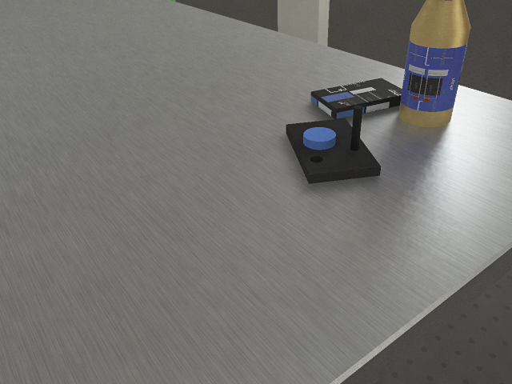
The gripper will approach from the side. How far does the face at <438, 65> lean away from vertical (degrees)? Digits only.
0
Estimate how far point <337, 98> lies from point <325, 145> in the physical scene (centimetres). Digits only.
10.2
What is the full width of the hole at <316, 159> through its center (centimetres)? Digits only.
1.0
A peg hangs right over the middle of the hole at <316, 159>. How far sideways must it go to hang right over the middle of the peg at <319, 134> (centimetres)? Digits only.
2.9
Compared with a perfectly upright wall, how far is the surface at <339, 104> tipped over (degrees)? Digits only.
88
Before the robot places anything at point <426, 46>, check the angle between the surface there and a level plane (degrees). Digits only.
89
